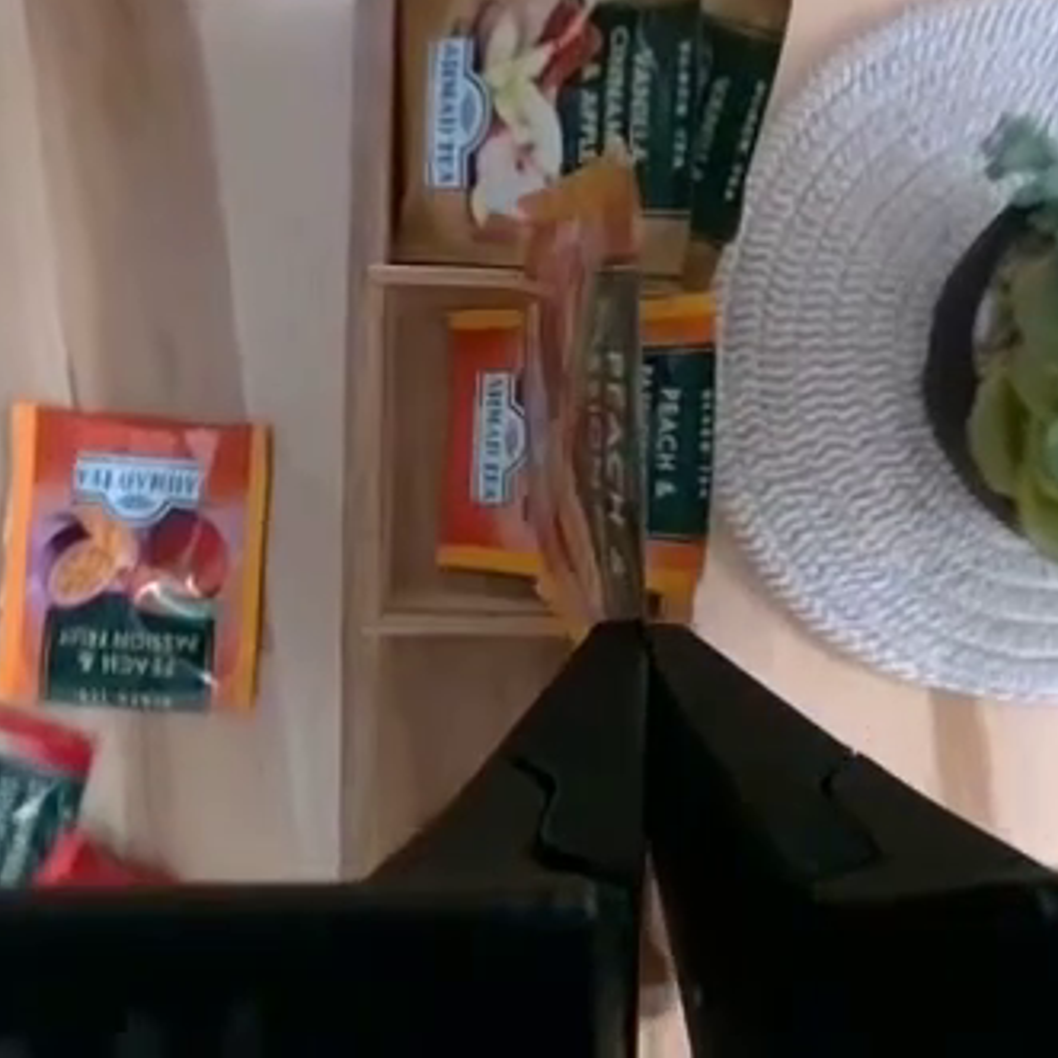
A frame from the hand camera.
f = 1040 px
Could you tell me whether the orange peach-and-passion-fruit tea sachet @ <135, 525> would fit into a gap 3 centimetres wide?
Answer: no
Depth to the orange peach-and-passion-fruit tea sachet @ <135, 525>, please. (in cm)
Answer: approx. 26.5 centimetres
